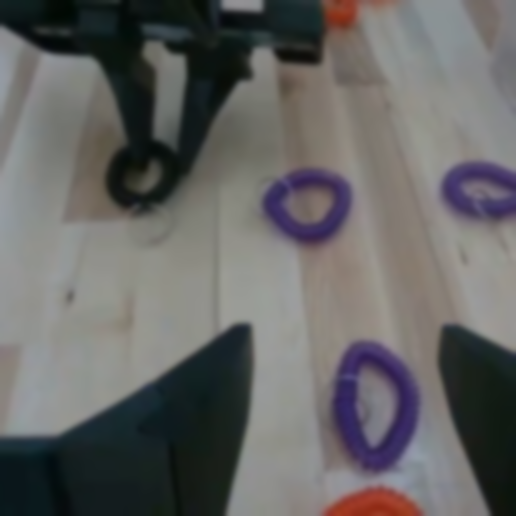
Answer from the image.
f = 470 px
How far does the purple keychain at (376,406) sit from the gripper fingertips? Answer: 0.115 m
